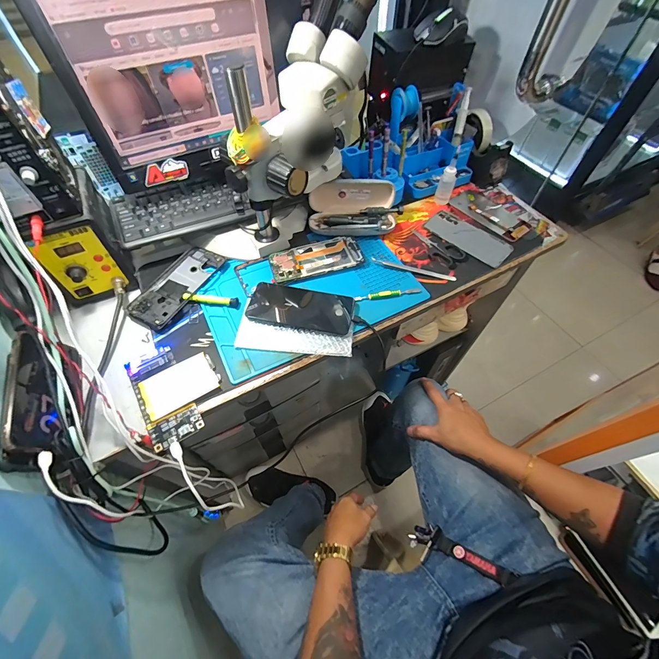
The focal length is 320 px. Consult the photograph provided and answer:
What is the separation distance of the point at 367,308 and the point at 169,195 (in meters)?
0.409

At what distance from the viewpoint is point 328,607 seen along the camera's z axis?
16.82 inches

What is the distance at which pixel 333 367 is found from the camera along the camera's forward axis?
1209mm

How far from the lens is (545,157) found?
159.6cm

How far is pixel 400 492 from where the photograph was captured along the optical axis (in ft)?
3.229

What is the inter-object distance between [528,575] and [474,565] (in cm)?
6.6

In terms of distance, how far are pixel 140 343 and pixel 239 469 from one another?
0.699 metres

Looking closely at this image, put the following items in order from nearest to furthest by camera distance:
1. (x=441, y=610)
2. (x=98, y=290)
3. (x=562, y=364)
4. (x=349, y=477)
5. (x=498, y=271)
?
1. (x=441, y=610)
2. (x=98, y=290)
3. (x=498, y=271)
4. (x=349, y=477)
5. (x=562, y=364)

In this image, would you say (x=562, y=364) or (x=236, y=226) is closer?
(x=236, y=226)

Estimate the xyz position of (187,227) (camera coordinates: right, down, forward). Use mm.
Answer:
(-242, -173, 548)

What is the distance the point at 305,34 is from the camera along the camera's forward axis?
455 mm

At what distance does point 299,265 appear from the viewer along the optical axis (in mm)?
551

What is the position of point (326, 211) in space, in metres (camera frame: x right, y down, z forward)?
(-0.006, -0.227, 0.620)

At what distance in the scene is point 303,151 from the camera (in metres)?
0.525

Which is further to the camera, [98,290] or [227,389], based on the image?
[98,290]

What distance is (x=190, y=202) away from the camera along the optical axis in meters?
0.568

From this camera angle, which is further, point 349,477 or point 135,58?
point 349,477

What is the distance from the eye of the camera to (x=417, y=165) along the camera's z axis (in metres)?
0.678

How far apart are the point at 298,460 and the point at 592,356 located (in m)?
1.208

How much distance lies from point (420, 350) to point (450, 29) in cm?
63.8

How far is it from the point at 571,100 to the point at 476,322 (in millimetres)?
1249

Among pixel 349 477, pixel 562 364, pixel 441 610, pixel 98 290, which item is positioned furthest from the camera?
pixel 562 364

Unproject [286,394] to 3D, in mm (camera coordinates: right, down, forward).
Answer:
(-106, 159, 787)
